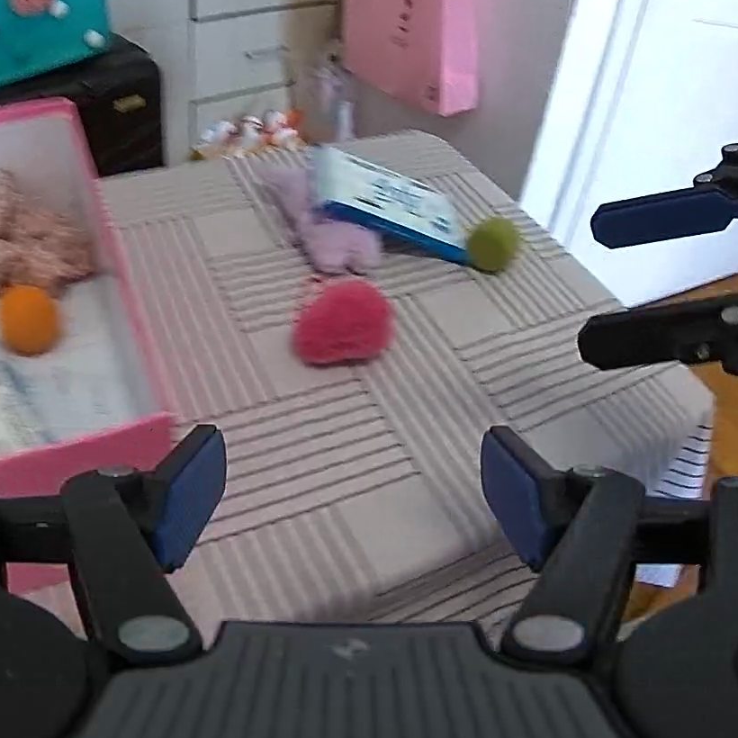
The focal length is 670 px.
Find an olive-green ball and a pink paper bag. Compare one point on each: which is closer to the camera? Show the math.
Olive-green ball: pixel (495, 242), depth: about 49.2 cm
Pink paper bag: pixel (410, 2), depth: about 109.5 cm
Depths: 49.2 < 109.5
Closer to the camera: olive-green ball
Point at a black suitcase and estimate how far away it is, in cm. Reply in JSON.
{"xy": [115, 87], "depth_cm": 101.2}
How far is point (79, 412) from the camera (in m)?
0.357
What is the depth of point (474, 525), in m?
0.339
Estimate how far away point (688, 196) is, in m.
0.224
